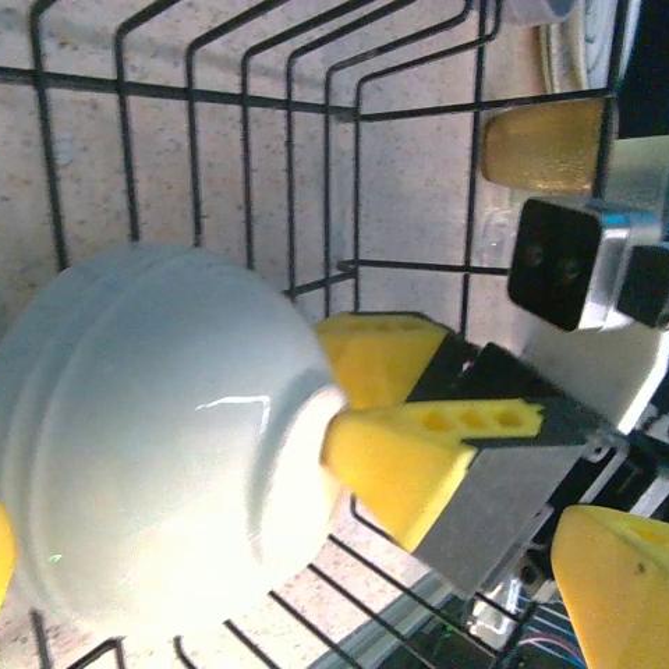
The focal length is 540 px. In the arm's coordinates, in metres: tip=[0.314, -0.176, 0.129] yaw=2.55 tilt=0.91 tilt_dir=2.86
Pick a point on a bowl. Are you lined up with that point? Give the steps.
Bowl: pixel (159, 397)
Spot straight below the gripper: (134, 460)
Error right in the picture: about 0.007 m
Error up in the picture: about 0.012 m
Picture right, in the arm's axes = (cos(yaw), sin(yaw)) = (cos(2.55), sin(2.55)) = (-0.830, 0.558)
Picture up, in the arm's axes = (-sin(yaw), cos(yaw)) = (-0.558, -0.830)
Move = error right * picture right + error up * picture up = 0.007 * (-0.830, 0.558) + 0.012 * (-0.558, -0.830) = (-0.013, -0.006) m
Target = tip + move = (0.314, -0.176) + (-0.013, -0.006) = (0.301, -0.182) m
Distance to move = sqrt((-0.013)^2 + (-0.006)^2) = 0.014 m
Lined up (within 0.02 m)? 0.014 < 0.02, so yes
